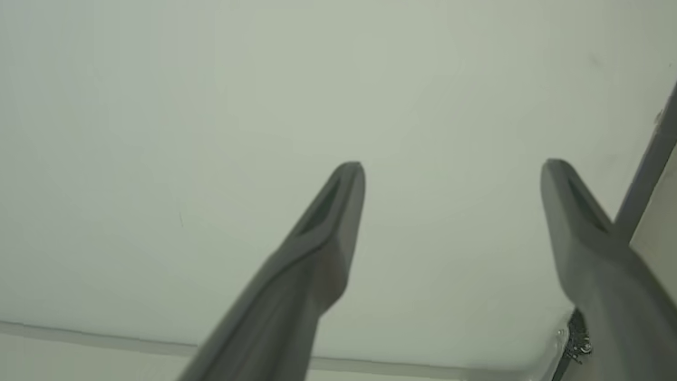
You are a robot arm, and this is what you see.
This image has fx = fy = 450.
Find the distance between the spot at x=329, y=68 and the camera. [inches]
28.3 in.
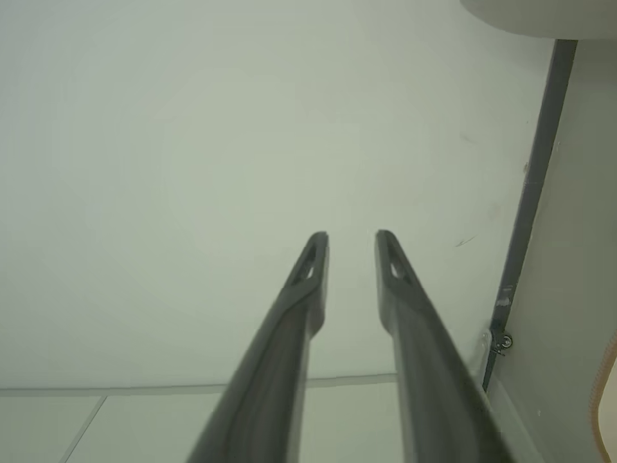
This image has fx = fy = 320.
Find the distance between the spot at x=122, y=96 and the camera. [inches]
26.3 in.
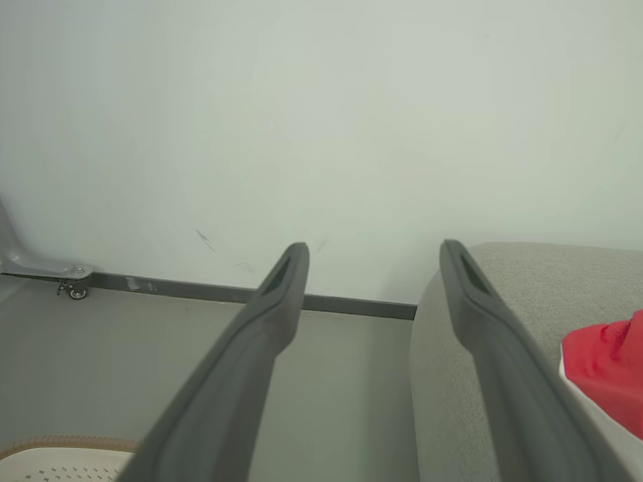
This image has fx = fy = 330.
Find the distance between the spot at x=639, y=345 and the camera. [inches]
8.6 in.
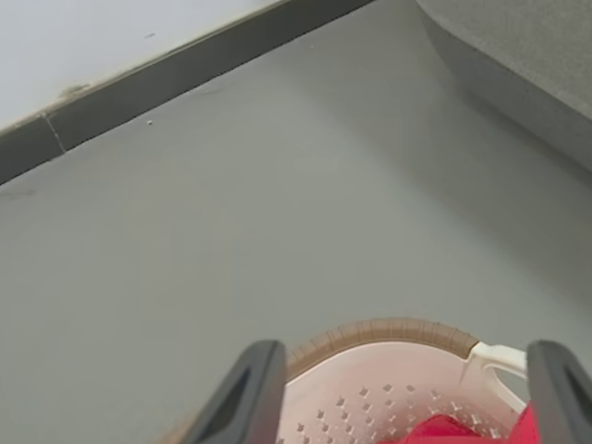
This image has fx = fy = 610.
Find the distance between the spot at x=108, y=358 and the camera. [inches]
20.1 in.
